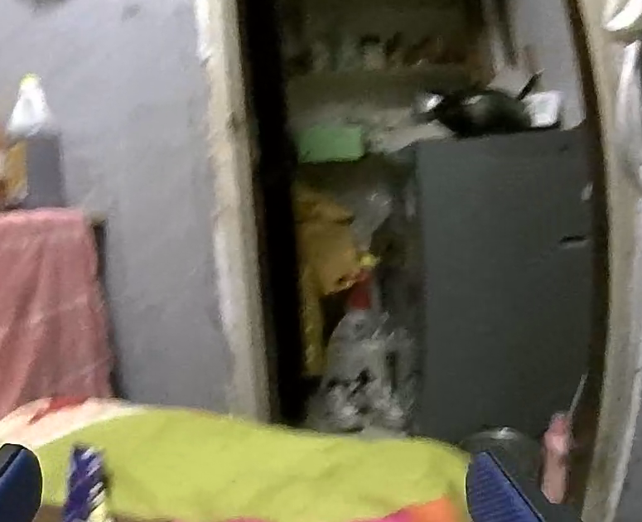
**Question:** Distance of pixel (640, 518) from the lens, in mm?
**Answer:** The camera is 811 mm from pixel (640, 518).

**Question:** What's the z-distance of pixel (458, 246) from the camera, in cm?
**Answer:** 115.3 cm from the camera.

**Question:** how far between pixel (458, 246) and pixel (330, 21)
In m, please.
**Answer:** ~1.306 m

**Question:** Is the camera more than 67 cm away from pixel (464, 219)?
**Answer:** yes

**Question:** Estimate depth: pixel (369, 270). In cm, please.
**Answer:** Around 178.8 cm.

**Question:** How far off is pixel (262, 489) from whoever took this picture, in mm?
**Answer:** Somewhere near 350 mm.

